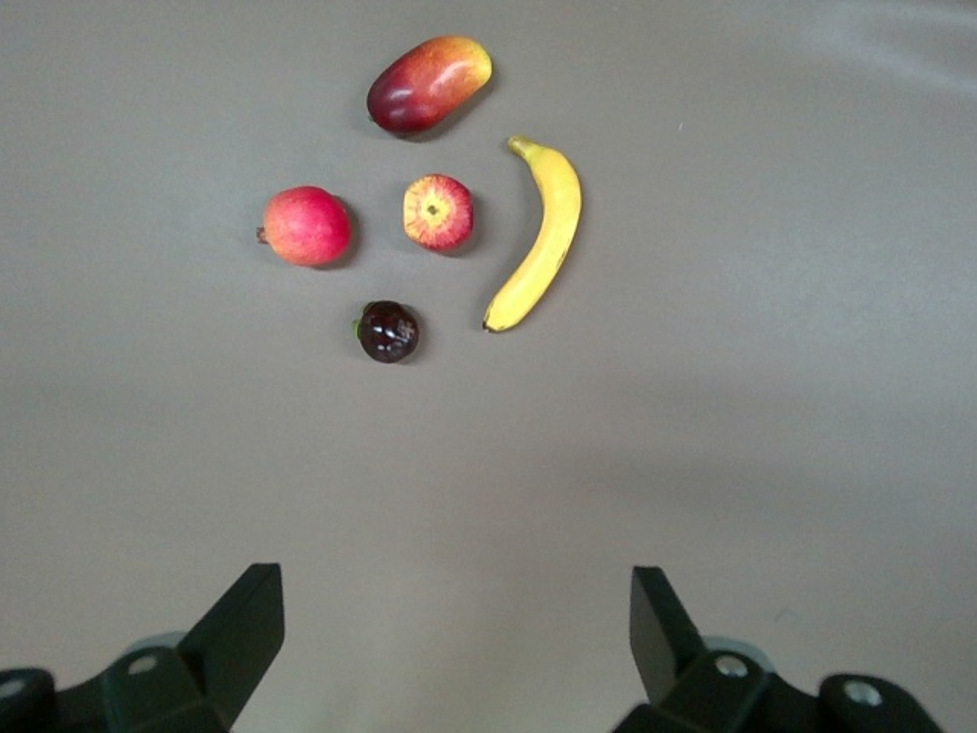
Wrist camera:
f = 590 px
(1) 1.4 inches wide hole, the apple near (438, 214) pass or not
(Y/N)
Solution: N
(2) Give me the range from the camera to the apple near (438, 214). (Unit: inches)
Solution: Looks like 21.3 inches.
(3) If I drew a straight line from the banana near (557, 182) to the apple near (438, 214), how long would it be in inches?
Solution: Just about 4.7 inches.
